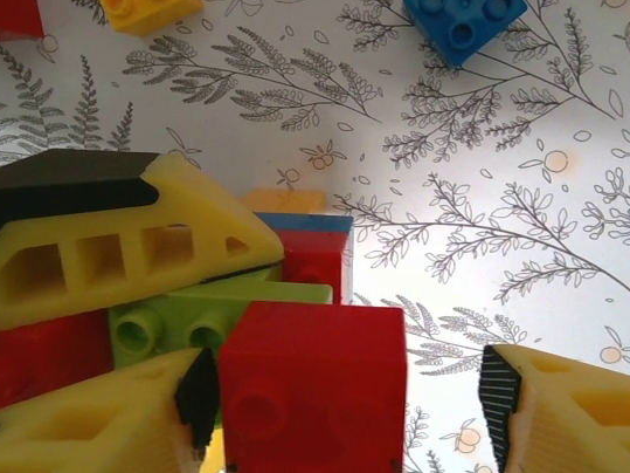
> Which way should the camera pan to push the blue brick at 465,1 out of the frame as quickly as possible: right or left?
Left.
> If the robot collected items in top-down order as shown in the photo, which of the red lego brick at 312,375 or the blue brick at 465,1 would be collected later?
The red lego brick.
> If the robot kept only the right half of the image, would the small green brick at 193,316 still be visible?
No.
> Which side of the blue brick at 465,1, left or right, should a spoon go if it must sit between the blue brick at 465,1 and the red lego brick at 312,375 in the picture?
Left.
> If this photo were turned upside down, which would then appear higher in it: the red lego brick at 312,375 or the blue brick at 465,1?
The red lego brick.
